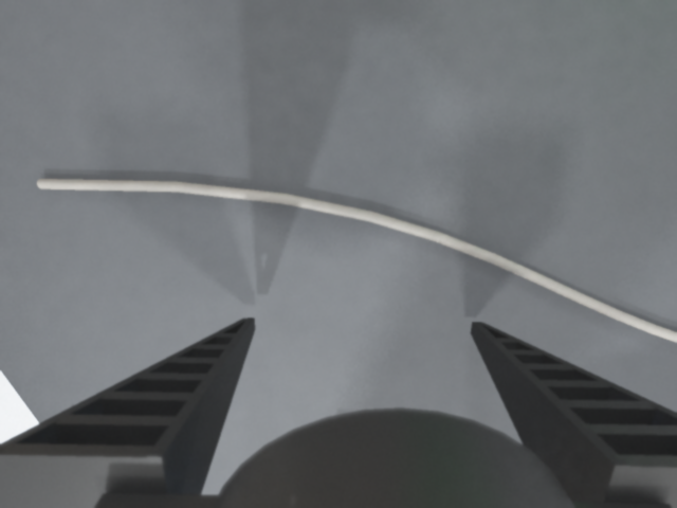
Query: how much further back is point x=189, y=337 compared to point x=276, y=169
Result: approx. 0.024 m
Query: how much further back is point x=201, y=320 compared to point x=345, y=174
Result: approx. 0.022 m
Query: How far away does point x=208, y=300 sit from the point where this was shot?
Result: approx. 0.161 m
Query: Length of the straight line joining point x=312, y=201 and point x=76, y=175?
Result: approx. 0.093 m
